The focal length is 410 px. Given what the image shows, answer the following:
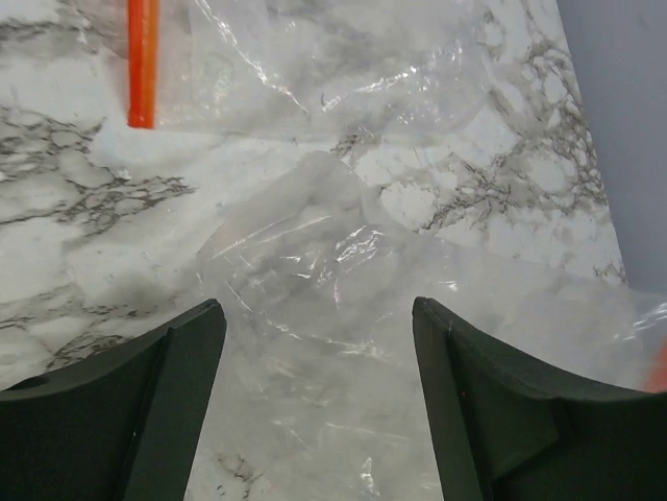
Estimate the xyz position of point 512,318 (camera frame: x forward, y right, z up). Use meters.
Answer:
(0.401, 0.172, -0.062)

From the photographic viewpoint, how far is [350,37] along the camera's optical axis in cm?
32.7

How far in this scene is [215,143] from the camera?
251 millimetres

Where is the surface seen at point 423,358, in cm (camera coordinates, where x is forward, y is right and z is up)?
(13.8, 2.9, -3.5)

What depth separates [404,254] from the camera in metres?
0.33

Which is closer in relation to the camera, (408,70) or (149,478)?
(149,478)

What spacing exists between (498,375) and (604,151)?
2.048ft

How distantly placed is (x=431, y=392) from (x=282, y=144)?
0.20 meters

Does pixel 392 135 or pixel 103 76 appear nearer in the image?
pixel 103 76

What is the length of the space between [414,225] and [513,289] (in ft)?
0.47

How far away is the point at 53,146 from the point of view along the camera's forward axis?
203 mm

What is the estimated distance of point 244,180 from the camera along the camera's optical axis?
259 millimetres

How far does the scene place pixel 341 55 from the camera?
0.32 m

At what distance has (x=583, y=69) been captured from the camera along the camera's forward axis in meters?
0.57

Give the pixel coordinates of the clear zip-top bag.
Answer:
(345, 251)

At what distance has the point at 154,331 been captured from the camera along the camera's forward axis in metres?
0.11

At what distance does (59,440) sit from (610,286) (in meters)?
0.62

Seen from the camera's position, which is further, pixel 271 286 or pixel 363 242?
pixel 363 242
